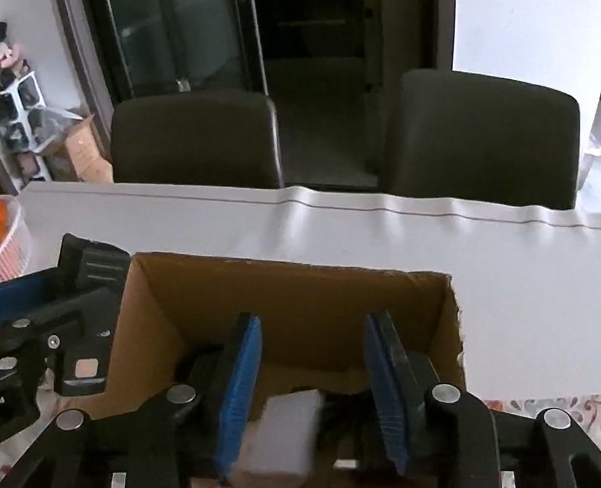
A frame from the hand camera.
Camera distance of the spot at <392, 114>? The camera is 26.2 inches from the spot at <392, 114>.
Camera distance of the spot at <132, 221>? The camera is 22.0 inches from the spot at <132, 221>.
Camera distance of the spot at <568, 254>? The camera is 16.3 inches from the spot at <568, 254>.
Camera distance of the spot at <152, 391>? The camera is 11.8 inches from the spot at <152, 391>.
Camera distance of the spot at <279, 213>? The camera is 21.0 inches from the spot at <279, 213>.
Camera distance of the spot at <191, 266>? The camera is 10.6 inches from the spot at <191, 266>.
